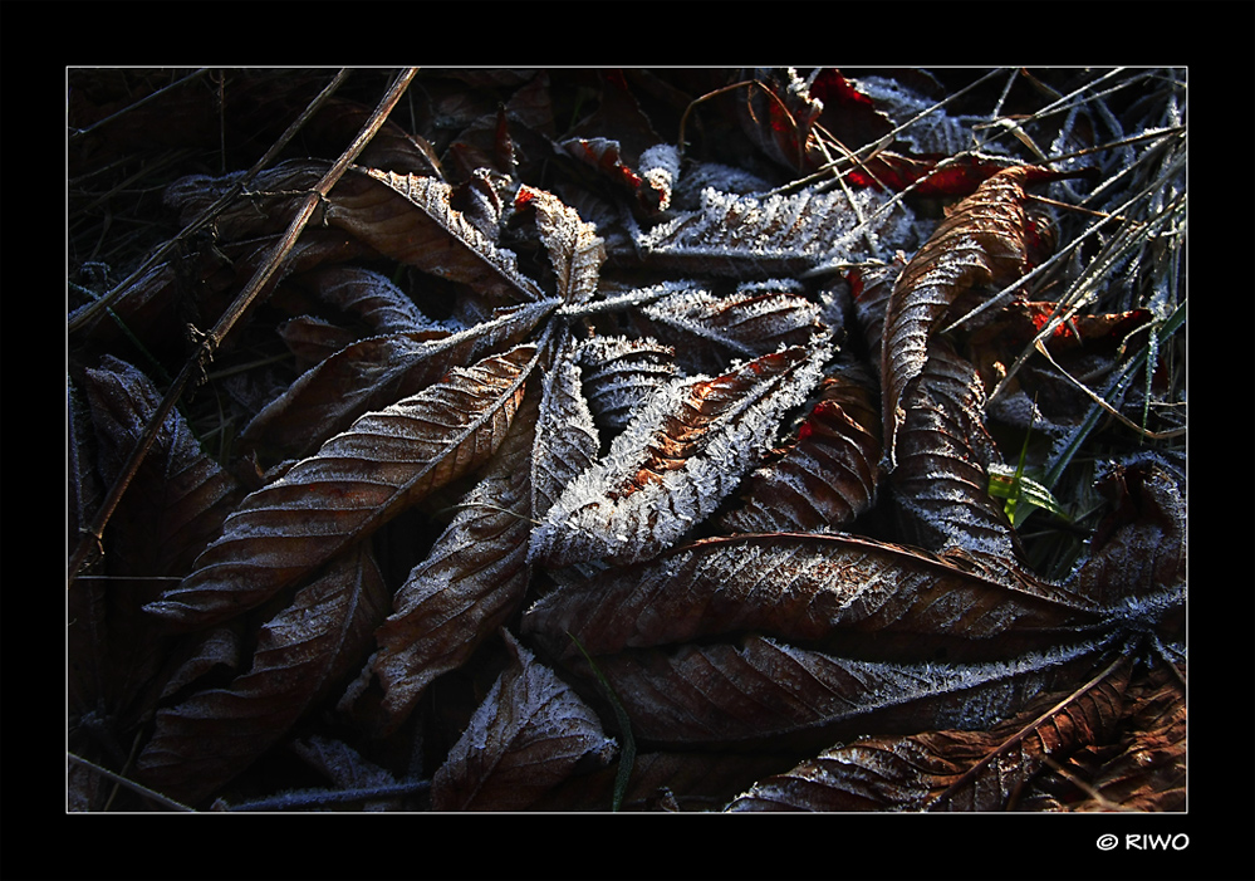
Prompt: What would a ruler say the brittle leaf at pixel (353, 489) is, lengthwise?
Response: The overall length of the brittle leaf at pixel (353, 489) works out to 5.5 inches.

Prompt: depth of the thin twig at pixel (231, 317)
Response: The thin twig at pixel (231, 317) has a depth from the camera of 12.2 inches.

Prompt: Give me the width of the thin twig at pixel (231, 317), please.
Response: For the thin twig at pixel (231, 317), the width is 0.2 inches.

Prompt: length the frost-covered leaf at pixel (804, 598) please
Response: Based on the photo, the length of the frost-covered leaf at pixel (804, 598) is estimated at 6.6 inches.

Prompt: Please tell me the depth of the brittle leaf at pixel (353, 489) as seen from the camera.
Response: Along the camera's viewing axis, the brittle leaf at pixel (353, 489) is 11.1 inches out.

